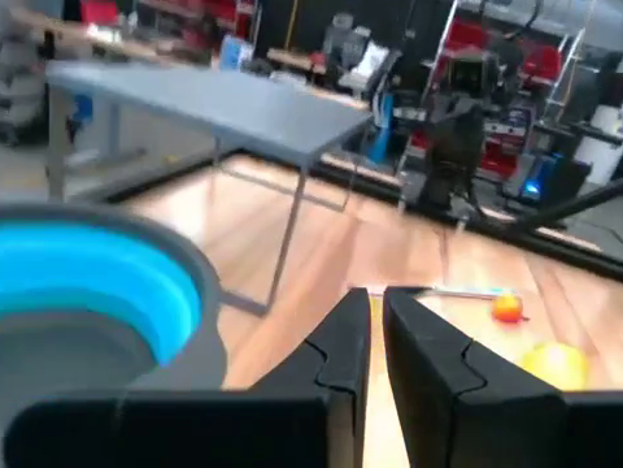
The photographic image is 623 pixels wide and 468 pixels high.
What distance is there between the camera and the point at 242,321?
1.195 ft

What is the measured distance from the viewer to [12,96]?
100.17 inches

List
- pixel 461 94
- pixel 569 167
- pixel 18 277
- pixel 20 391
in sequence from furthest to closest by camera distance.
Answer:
pixel 569 167 > pixel 461 94 > pixel 18 277 > pixel 20 391

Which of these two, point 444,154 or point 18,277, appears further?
point 444,154

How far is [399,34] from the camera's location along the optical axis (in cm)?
410.0

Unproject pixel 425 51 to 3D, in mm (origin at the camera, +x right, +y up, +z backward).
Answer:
(1106, 1768, -4012)

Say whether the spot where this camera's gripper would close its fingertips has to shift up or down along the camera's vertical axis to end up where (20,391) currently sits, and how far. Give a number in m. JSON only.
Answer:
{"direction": "down", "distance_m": 0.073}

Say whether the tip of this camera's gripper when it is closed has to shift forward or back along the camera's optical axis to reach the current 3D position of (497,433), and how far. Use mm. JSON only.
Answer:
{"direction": "back", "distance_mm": 63}

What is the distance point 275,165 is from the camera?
775mm

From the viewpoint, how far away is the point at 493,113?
0.505 metres

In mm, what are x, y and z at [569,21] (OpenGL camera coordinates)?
(2555, 2106, -3983)

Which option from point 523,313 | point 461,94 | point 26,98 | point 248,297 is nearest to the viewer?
point 248,297

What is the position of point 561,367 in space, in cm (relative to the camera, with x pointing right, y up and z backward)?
(20.0, -10.6, -31.9)

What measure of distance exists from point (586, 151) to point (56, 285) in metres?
4.612

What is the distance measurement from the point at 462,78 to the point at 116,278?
45.6cm

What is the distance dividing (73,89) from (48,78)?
0.023 meters

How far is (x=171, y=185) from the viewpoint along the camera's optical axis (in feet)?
1.940

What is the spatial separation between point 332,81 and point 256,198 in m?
2.892

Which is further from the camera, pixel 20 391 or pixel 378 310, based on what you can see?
pixel 378 310

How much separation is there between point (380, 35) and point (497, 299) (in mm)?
4234

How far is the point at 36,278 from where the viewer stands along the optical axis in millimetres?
300

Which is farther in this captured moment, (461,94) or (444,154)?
(444,154)

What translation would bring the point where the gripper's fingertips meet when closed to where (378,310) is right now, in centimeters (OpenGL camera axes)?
(5.2, -5.8, -32.2)

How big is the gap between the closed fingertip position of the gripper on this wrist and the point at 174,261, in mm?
219

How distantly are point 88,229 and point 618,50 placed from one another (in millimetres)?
5137

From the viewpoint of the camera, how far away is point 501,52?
0.537 m

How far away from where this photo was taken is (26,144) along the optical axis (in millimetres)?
2730
